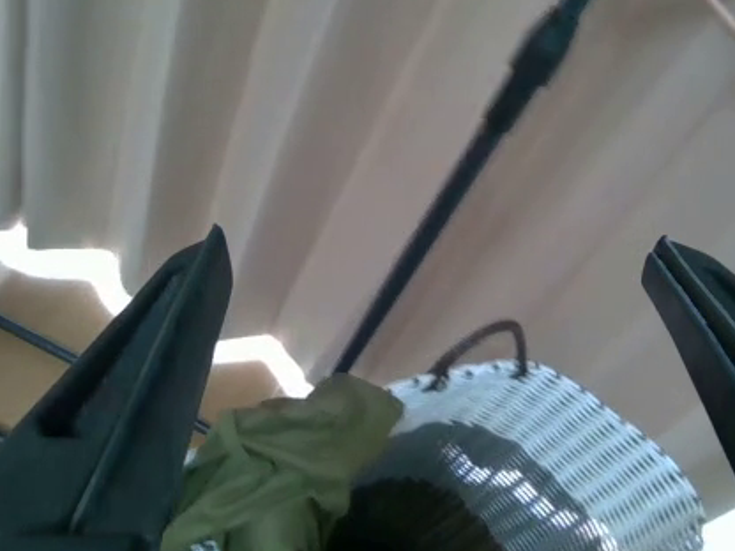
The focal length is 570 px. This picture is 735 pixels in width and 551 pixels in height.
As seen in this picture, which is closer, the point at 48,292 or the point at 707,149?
the point at 707,149

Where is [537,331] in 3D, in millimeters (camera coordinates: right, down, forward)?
(280, 91, 919)

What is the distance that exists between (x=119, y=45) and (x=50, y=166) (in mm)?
258

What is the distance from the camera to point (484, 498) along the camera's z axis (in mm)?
836

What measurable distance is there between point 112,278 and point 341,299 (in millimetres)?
402

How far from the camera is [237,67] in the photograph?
73.7cm

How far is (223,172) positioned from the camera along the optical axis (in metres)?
0.845

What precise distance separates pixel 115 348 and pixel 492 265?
758 millimetres

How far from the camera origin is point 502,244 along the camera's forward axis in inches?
32.53

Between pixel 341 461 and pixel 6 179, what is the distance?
2.574 ft

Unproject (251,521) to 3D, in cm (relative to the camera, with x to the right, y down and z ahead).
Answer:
(-8.3, 18.1, 42.3)

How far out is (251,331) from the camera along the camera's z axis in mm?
1031

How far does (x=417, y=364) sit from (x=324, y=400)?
55.7 centimetres

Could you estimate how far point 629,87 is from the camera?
0.656 meters

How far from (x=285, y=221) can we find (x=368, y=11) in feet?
1.085

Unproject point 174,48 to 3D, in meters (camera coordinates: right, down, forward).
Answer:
(-0.241, -0.285, 0.739)

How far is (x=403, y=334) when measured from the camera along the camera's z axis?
0.973 metres

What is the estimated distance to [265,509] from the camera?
16.77 inches

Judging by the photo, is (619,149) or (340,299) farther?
(340,299)

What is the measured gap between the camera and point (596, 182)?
741 millimetres

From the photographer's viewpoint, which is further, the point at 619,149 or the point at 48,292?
the point at 48,292
